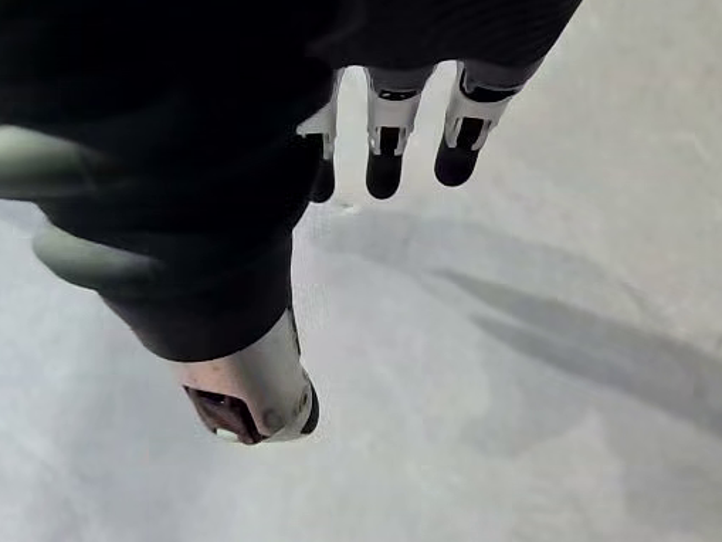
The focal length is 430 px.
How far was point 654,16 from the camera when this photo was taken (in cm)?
21.0

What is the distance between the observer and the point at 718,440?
0.707ft

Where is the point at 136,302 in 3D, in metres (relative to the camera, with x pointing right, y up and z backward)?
(-0.029, -0.004, -0.054)

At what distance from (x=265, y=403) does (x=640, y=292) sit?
0.195 metres

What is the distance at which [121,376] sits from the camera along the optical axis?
156 mm

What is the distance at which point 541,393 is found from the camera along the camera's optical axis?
0.196 meters

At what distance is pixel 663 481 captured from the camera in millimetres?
209

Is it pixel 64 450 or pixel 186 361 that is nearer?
pixel 186 361

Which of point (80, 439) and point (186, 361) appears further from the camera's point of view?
point (80, 439)

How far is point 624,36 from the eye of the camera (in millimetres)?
206

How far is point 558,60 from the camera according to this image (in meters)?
0.199

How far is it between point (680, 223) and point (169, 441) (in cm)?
24.2

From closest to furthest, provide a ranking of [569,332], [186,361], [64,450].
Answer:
[186,361] → [64,450] → [569,332]

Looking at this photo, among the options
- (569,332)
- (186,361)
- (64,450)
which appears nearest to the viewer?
(186,361)

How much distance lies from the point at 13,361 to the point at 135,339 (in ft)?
0.145

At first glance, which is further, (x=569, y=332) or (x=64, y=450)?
(x=569, y=332)

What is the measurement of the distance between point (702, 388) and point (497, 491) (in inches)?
4.33

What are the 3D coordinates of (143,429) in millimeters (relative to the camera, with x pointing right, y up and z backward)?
(-84, -61, -158)

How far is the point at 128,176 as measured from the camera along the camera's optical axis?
0.147ft

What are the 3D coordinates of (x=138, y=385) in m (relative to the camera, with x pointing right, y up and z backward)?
(-0.086, -0.044, -0.158)

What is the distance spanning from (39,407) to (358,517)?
0.132 meters

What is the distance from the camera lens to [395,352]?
0.594 feet

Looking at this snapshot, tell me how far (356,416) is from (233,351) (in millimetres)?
124
